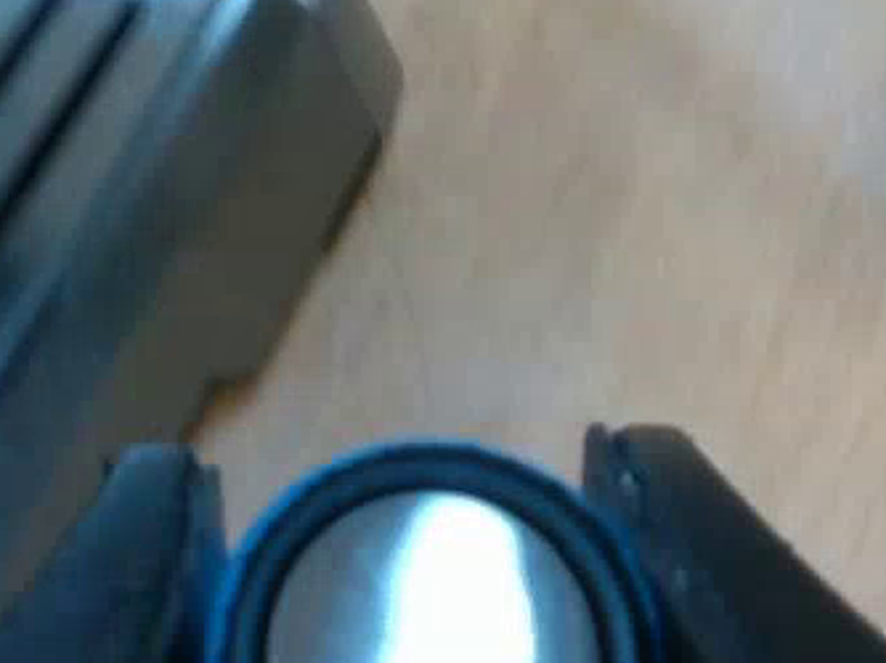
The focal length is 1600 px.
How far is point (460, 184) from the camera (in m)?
0.333
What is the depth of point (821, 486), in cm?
28.7
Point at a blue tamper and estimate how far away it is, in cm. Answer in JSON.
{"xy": [425, 645], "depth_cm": 8.9}
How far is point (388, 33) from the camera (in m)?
0.358
